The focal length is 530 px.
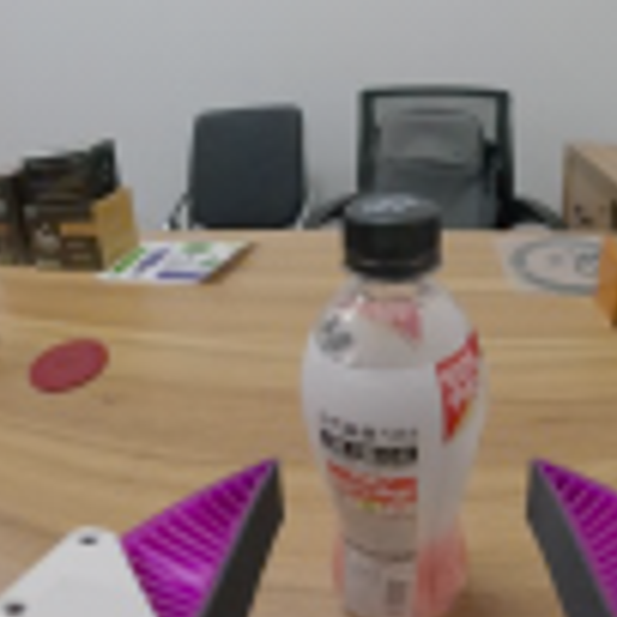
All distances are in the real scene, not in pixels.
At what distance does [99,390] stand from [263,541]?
36.7cm

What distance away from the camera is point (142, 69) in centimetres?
180.7

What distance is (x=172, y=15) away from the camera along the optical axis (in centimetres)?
168.9

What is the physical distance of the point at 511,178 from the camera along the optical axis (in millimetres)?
1299

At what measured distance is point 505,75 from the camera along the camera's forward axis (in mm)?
1568

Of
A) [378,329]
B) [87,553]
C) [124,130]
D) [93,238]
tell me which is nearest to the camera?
[87,553]

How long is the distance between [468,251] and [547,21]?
1306 millimetres

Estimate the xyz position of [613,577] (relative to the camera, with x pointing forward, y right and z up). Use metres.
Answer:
(0.085, 0.059, -0.057)

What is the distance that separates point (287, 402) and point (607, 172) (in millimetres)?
959

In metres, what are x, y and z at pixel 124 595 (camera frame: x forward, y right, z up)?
(0.082, -0.036, -0.053)

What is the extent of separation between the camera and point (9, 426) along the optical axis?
0.407 meters

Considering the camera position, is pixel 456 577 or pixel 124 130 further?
pixel 124 130

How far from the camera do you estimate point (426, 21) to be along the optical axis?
1.542 m

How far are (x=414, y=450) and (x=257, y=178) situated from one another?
1.505m

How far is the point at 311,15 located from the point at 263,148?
521 millimetres

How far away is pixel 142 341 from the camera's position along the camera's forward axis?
0.528m

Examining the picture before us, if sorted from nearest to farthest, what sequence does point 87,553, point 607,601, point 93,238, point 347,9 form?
point 607,601 < point 87,553 < point 93,238 < point 347,9

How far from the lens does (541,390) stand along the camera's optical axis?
39.3 centimetres

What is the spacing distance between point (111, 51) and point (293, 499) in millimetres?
1991

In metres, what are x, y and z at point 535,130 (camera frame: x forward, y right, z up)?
(1.626, 0.765, 0.615)

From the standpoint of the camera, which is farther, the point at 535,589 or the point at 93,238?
the point at 93,238

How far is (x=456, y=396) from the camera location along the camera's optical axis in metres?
0.161

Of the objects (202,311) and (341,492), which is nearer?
(341,492)
